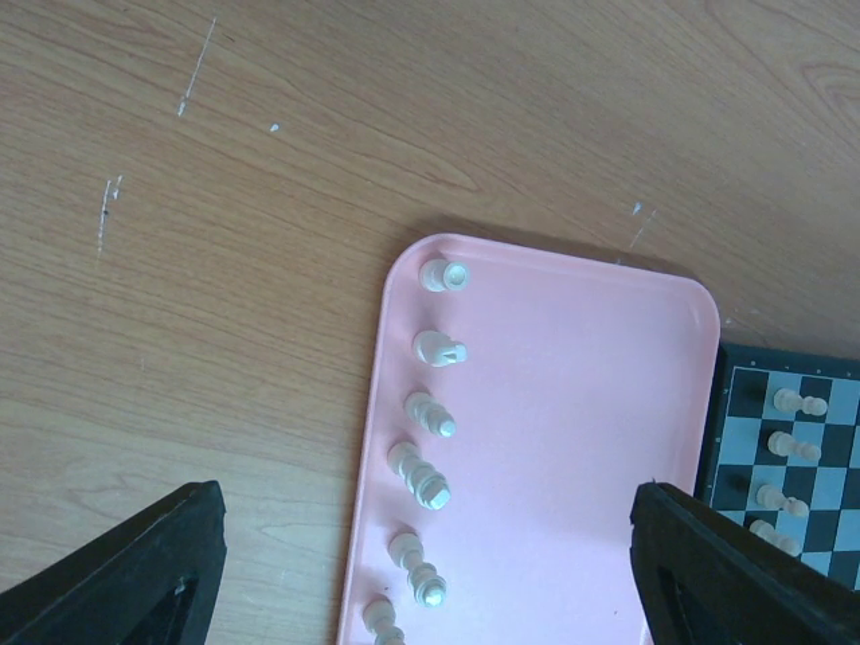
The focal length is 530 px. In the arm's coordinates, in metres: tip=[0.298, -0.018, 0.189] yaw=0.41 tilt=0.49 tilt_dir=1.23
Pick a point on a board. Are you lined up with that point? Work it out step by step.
Board: at (739, 462)
Spot straight below the gripper: (305, 367)
Offset right in the picture: about 0.277 m
Offset up in the picture: about -0.076 m
Picture right, in the arm's axes = (cos(yaw), sin(yaw)) = (cos(0.41), sin(0.41)) = (0.917, 0.399)
Picture up, in the arm's axes = (-sin(yaw), cos(yaw)) = (-0.399, 0.917)
Move = offset right * picture right + offset up * picture up = 0.277 * (0.917, 0.399) + (-0.076) * (-0.399, 0.917) = (0.284, 0.041) m
Goal = tip + move = (0.298, -0.018) + (0.284, 0.041) = (0.582, 0.023) m
Length of the move = sqrt(0.284^2 + 0.041^2) = 0.287 m
Lined up (within 0.02 m)? 0.287 >= 0.02, so no
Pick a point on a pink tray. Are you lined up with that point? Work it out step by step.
Pink tray: at (578, 397)
Spot straight below the gripper: (305, 367)
Offset right in the picture: about 0.158 m
Offset up in the picture: about -0.025 m
Picture right, in the arm's axes = (cos(yaw), sin(yaw)) = (cos(0.41), sin(0.41)) = (0.917, 0.399)
Picture up, in the arm's axes = (-sin(yaw), cos(yaw)) = (-0.399, 0.917)
Move = offset right * picture right + offset up * picture up = 0.158 * (0.917, 0.399) + (-0.025) * (-0.399, 0.917) = (0.155, 0.040) m
Goal = tip + move = (0.298, -0.018) + (0.155, 0.040) = (0.453, 0.022) m
Length of the move = sqrt(0.155^2 + 0.040^2) = 0.160 m
Lined up (within 0.02 m)? 0.160 >= 0.02, so no
